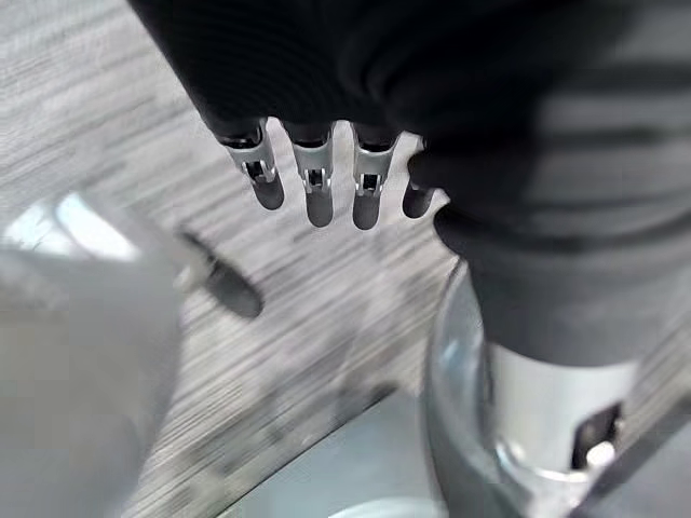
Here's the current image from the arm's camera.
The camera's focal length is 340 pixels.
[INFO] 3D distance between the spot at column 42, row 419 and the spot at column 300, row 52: 14 cm.
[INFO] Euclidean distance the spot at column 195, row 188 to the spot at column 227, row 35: 50 cm.
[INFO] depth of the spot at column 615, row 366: 7 cm.
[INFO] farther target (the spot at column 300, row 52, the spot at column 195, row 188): The spot at column 195, row 188.
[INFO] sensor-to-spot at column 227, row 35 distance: 7 cm.
